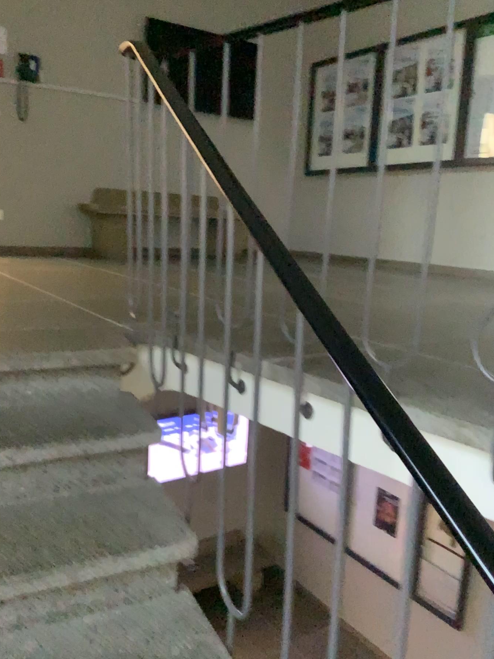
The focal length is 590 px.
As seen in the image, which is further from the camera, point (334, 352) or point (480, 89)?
point (480, 89)

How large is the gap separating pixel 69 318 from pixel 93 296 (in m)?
0.64

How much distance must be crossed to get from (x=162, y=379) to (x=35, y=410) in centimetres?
45

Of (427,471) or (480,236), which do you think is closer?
(427,471)

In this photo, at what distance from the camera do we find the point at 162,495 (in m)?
1.56

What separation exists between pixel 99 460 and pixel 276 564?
25.1 inches

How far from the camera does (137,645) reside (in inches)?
49.6

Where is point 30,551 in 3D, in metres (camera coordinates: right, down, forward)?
(-0.48, 0.49, 1.31)

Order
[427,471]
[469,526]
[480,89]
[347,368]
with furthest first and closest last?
[480,89] > [347,368] > [427,471] > [469,526]

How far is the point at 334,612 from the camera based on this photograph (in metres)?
0.93

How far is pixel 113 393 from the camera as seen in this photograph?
1.82 m

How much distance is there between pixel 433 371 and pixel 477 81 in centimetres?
371

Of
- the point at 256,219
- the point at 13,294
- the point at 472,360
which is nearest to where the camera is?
the point at 256,219

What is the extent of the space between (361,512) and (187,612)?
70 cm

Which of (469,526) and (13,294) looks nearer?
(469,526)

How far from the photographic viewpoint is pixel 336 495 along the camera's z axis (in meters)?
0.89

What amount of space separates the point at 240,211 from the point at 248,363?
94cm

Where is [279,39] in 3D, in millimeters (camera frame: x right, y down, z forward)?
(87, -792, 1612)

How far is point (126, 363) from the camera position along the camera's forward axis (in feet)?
6.17

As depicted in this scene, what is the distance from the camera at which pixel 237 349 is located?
2076 millimetres

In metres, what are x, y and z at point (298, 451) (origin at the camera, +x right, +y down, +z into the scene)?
(0.09, 0.21, 1.00)

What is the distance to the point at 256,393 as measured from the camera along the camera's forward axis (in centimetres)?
128

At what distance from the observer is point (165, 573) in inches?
56.1
